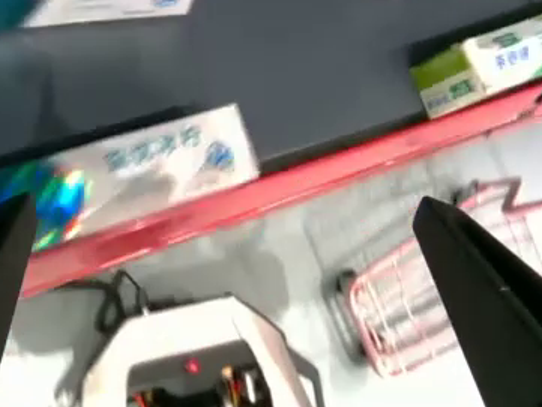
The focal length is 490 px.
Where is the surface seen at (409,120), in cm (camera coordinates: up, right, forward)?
(5.6, 9.4, 36.5)

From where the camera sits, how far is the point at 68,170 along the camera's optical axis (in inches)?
8.17

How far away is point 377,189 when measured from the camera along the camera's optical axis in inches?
53.94

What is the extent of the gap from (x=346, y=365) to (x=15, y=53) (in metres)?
1.409

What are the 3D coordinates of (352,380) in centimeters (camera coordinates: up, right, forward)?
(-52.2, 23.4, 146.7)

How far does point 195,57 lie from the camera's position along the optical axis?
0.949 ft

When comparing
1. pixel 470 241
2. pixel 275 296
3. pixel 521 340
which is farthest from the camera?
pixel 275 296

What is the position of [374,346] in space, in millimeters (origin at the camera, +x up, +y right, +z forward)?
(-394, 279, 1388)

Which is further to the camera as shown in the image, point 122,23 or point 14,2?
point 122,23

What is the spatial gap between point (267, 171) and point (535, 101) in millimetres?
244

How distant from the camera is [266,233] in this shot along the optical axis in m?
1.387

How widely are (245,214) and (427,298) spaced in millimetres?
1261

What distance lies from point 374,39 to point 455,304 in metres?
0.271

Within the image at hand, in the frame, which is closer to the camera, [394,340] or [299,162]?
[299,162]

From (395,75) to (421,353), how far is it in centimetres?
126.6

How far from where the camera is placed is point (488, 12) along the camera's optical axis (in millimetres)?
399

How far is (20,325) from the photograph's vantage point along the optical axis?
3.463ft

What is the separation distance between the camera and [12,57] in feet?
0.801

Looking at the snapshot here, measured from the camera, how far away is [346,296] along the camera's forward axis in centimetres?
146.9

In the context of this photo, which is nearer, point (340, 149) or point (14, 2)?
point (14, 2)

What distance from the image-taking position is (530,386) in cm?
9.0

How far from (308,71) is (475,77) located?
99mm

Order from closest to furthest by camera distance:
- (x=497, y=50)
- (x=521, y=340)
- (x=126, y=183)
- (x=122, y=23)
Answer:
(x=521, y=340)
(x=126, y=183)
(x=122, y=23)
(x=497, y=50)
